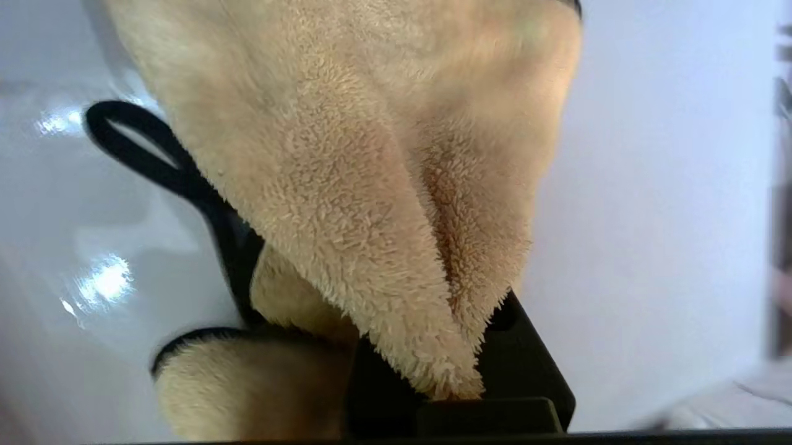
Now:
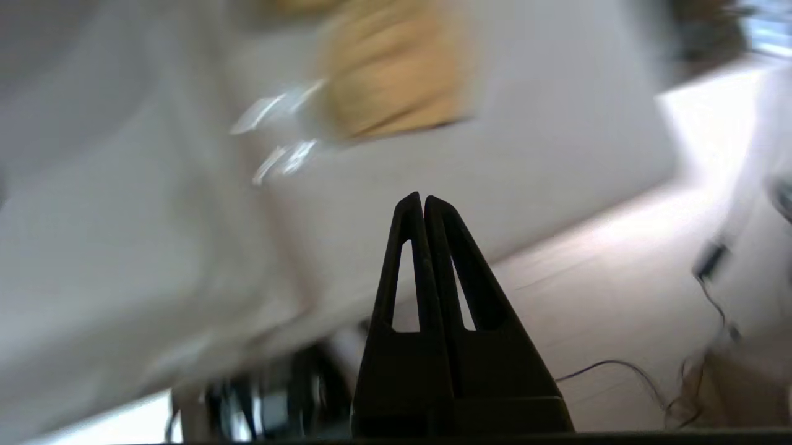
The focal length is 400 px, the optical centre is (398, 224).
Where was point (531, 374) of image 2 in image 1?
on the gripper
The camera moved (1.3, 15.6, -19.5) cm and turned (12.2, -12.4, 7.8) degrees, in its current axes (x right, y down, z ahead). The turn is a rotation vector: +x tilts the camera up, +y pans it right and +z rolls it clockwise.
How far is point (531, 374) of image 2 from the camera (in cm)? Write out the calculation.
Match in image 1: it moves with the camera, so can't triangulate
Estimated depth ~ 7.2 cm
